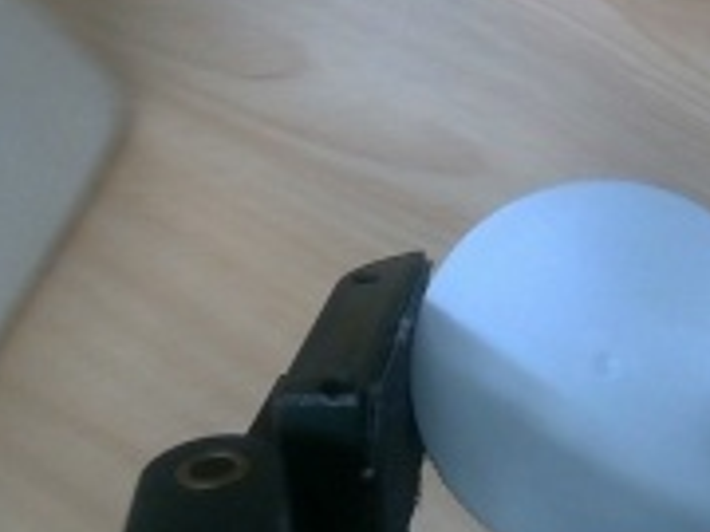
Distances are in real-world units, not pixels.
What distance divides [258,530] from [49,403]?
0.154 m

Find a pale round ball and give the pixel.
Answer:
[605,396]

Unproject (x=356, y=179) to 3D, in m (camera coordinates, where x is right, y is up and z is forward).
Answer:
(0.001, 0.020, 0.201)

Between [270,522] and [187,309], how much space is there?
0.464ft

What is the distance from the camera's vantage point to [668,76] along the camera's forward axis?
190 mm

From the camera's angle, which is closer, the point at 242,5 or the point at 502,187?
the point at 502,187

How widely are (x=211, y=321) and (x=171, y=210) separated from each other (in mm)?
28

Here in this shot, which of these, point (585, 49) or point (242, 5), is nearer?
point (585, 49)

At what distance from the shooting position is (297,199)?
0.204 metres

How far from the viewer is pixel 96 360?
206mm

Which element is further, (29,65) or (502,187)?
(29,65)

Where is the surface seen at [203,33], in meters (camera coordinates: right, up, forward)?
(-0.035, 0.056, 0.218)

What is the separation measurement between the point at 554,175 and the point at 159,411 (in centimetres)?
10.3

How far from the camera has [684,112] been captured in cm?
18.7

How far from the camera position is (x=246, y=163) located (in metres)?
0.208

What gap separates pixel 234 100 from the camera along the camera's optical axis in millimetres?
213

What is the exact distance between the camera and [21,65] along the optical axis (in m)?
0.227

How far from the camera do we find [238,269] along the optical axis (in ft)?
0.666
